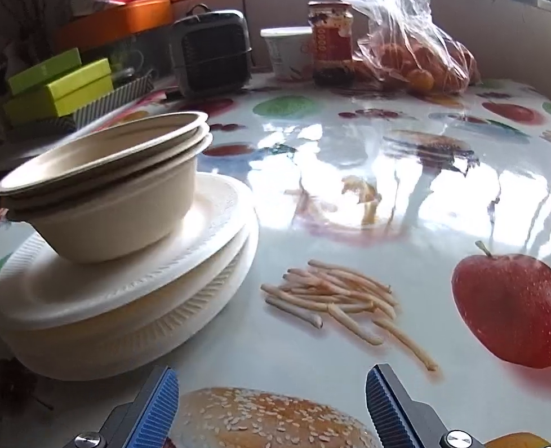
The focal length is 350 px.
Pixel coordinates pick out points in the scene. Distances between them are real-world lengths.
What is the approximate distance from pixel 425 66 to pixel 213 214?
41.8 centimetres

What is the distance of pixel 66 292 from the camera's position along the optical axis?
157 millimetres

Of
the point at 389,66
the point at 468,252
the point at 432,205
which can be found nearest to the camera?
the point at 468,252

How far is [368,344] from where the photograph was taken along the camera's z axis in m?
0.143

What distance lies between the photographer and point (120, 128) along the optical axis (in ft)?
0.761

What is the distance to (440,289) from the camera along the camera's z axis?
163mm

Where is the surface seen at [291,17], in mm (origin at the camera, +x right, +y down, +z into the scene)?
(38, -482, 702)

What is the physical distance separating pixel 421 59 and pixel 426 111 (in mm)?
117

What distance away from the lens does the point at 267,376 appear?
135mm

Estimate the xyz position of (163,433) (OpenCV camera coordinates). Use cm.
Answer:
(-3.5, 6.4, 9.0)

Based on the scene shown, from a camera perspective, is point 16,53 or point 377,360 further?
point 16,53

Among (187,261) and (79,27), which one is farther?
(79,27)

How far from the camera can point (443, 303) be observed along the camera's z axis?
15.5 centimetres

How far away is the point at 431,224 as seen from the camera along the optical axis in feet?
0.680

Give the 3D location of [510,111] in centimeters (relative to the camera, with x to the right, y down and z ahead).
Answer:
(33.8, -17.8, 40.3)

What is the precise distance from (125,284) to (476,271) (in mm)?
184

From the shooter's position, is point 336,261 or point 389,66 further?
point 389,66

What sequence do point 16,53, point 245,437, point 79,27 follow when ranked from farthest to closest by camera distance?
point 16,53 > point 79,27 > point 245,437

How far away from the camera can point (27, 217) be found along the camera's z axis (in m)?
0.132

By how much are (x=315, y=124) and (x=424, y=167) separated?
13.4 centimetres

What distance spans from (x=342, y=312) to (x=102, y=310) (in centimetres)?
10.7

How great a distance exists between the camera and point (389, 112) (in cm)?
38.6

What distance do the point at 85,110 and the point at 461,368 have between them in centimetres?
65.6
